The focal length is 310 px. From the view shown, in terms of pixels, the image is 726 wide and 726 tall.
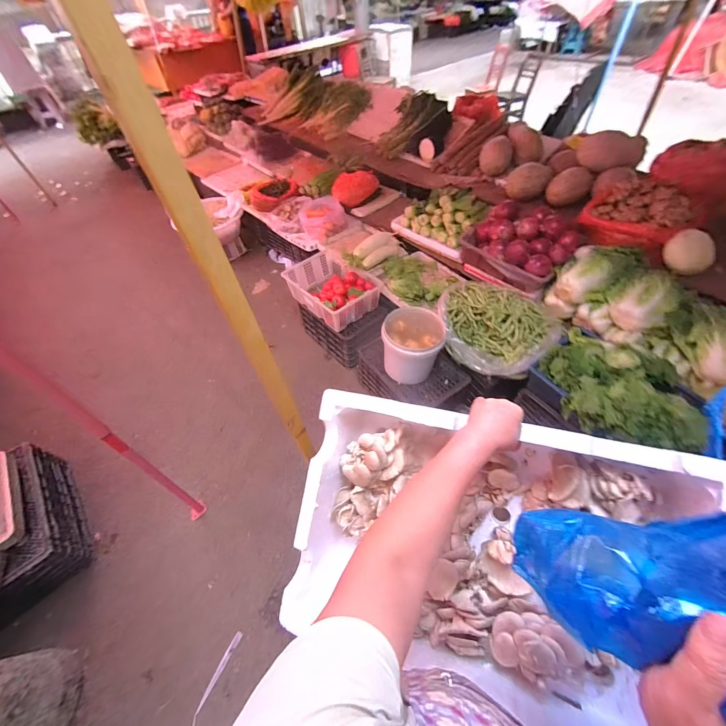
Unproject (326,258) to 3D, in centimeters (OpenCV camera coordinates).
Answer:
(-21.5, -62.2, 187.0)

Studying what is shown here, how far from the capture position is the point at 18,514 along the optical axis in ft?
3.90

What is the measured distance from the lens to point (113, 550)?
1364 mm

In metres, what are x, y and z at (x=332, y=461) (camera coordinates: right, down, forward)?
(-0.058, 0.190, 0.606)

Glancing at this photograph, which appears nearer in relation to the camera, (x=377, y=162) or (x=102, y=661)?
(x=102, y=661)

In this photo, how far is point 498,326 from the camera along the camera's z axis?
134.8cm

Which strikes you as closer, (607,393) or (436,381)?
(607,393)

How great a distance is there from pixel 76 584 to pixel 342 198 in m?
2.35

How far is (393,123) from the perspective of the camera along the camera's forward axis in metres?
2.34

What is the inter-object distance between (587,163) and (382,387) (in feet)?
4.85

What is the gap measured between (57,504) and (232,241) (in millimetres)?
1926

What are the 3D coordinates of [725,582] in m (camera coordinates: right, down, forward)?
(0.260, 0.158, 0.226)

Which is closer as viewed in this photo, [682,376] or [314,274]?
[682,376]

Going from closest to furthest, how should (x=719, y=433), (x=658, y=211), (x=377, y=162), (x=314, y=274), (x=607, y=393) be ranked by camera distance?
(x=719, y=433), (x=607, y=393), (x=658, y=211), (x=314, y=274), (x=377, y=162)

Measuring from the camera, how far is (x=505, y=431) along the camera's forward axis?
436 mm

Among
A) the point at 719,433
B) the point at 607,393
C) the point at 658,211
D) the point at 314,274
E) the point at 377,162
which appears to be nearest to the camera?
the point at 719,433

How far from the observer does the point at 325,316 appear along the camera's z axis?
1650mm

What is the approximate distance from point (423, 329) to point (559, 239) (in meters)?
0.75

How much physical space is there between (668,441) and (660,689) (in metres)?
1.03

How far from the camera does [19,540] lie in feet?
3.80

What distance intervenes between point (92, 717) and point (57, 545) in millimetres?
581

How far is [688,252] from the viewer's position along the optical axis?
1247 mm

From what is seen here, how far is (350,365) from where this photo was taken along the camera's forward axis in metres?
1.77
